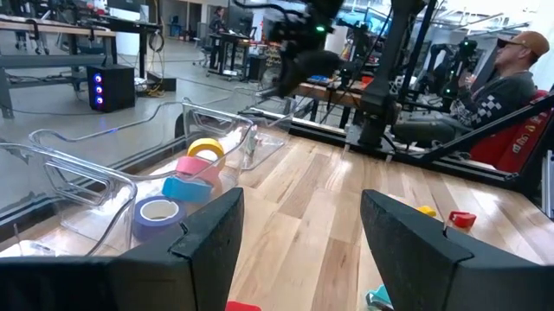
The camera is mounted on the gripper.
Q1. Looking across the image horizontally, which side of the purple tape roll seen at (160,212) are the gripper fingers on?
A: left B: right
A1. B

Q2. Which horizontal direction must the blue tape roll seen at (183,190) itself travel to be centred in the picture?
A: left B: right
A2. B

Q3. i'm wondering: would 12cm forward take the fingertips past the purple tape roll seen at (160,212)?
A: No B: Yes
A3. A

